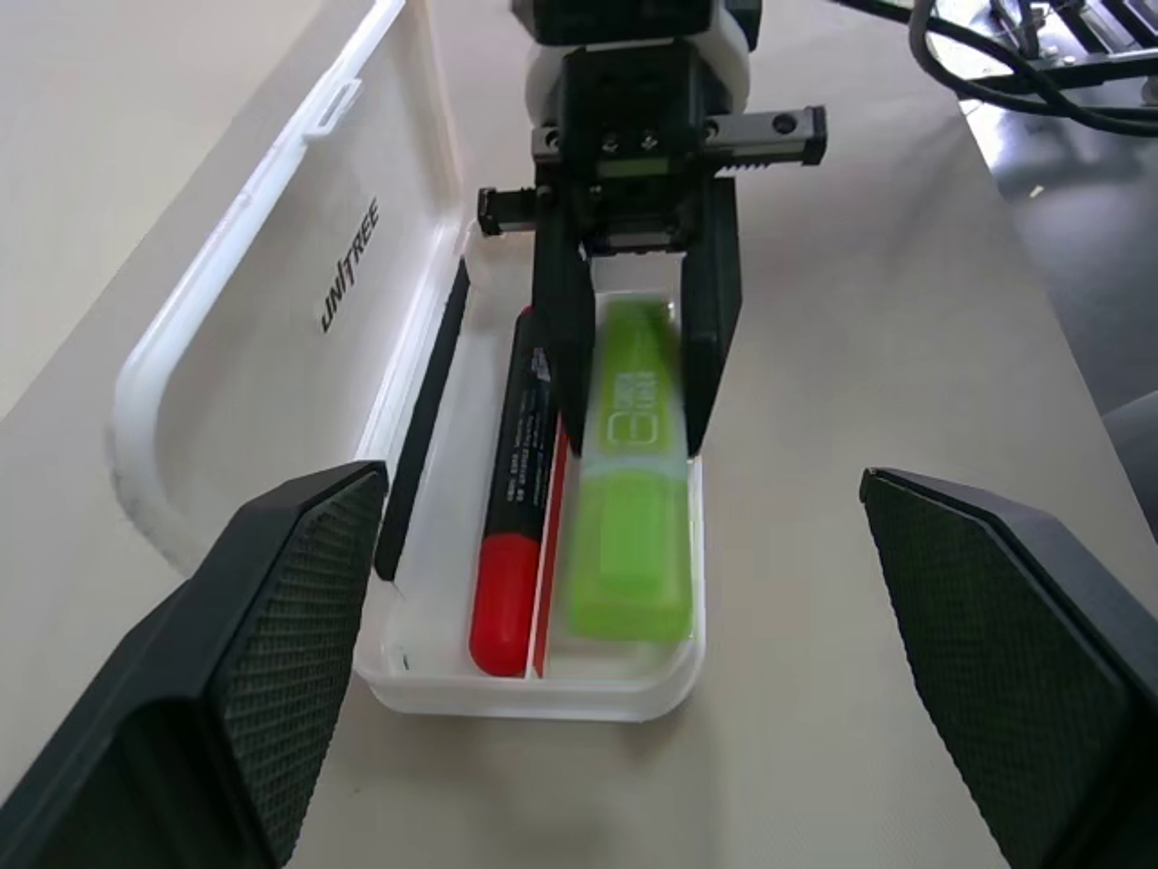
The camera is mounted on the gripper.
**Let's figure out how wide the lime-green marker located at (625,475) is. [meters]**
It measures about 0.025 m.

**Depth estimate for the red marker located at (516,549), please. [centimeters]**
The depth is 18.3 cm.

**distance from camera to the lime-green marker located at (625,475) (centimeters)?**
The lime-green marker located at (625,475) sits about 16.7 cm away.

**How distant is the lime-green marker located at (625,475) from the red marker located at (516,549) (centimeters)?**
It comes to 3.7 cm.

